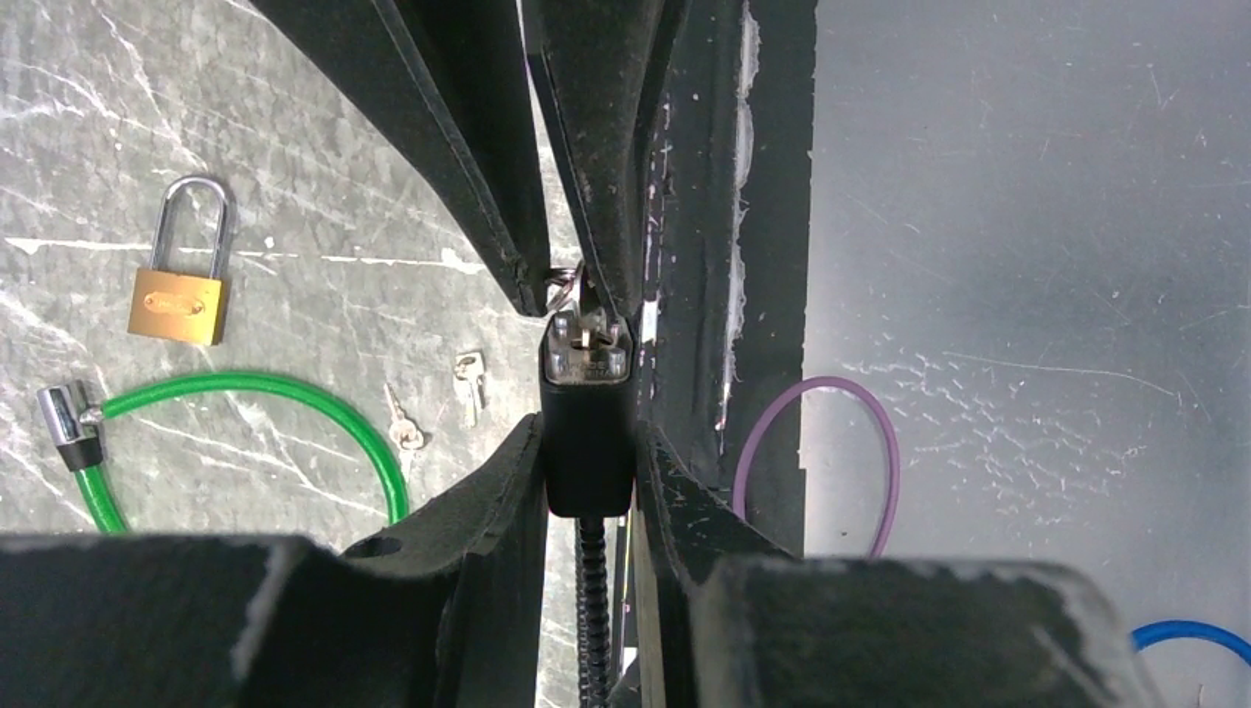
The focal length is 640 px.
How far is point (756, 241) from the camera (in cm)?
45.8
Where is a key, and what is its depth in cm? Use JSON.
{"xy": [466, 369], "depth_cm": 45.1}
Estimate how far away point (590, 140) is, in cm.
8.6
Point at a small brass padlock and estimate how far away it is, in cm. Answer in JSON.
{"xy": [180, 301], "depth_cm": 42.7}
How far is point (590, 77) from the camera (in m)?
0.078
